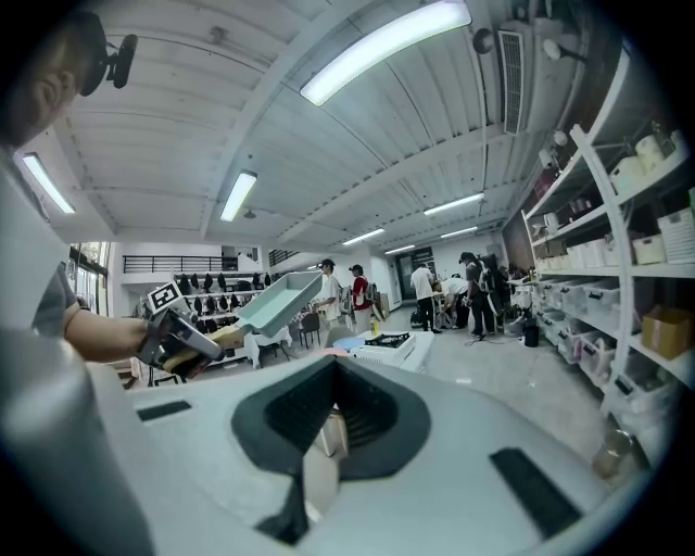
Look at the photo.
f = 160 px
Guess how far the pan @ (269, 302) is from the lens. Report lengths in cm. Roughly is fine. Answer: 46 centimetres
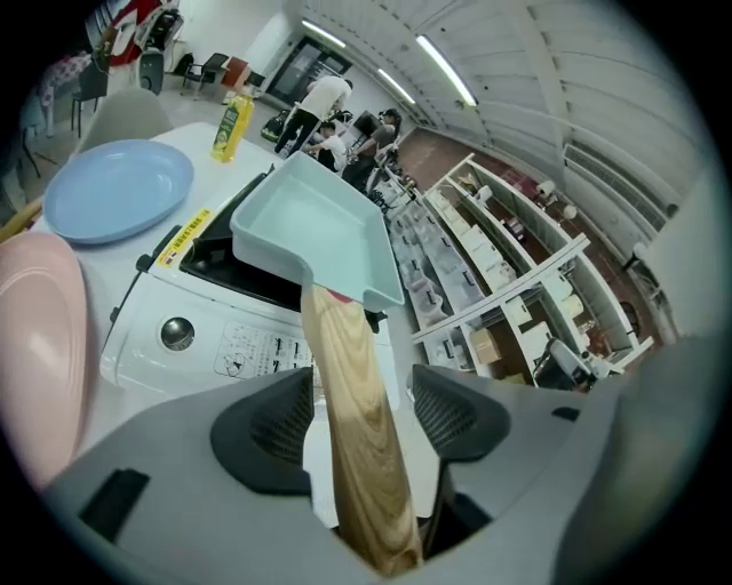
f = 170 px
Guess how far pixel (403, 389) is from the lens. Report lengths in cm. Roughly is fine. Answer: 137 centimetres
